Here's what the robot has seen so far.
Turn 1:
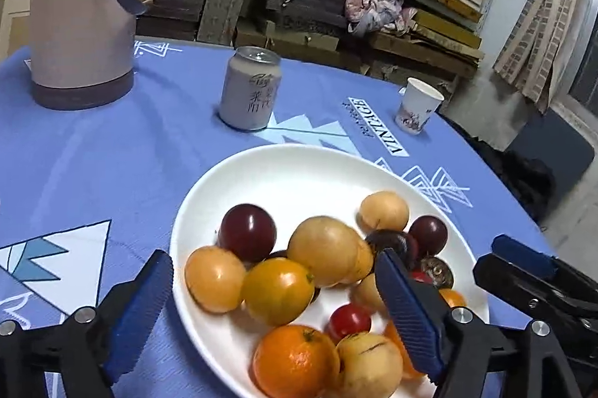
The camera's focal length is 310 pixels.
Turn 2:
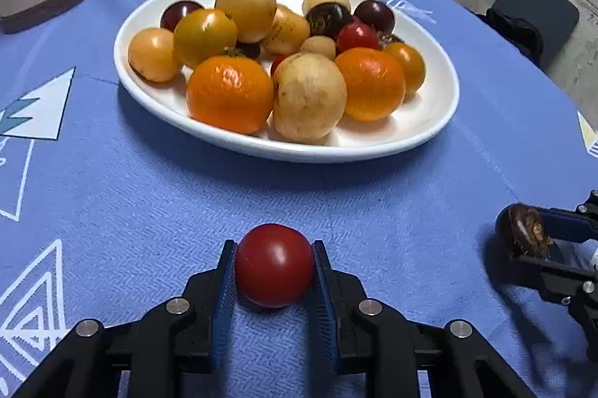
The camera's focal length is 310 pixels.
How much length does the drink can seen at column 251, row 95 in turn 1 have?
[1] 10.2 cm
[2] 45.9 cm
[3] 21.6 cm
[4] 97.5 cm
1
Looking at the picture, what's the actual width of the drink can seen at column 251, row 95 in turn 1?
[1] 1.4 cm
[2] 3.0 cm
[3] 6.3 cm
3
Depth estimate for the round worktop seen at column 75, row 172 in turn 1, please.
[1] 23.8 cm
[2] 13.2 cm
1
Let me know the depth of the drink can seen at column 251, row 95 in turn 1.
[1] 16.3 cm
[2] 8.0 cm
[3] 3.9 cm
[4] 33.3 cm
4
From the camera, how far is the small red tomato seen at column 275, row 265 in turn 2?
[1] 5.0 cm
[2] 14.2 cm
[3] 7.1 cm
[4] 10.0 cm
4
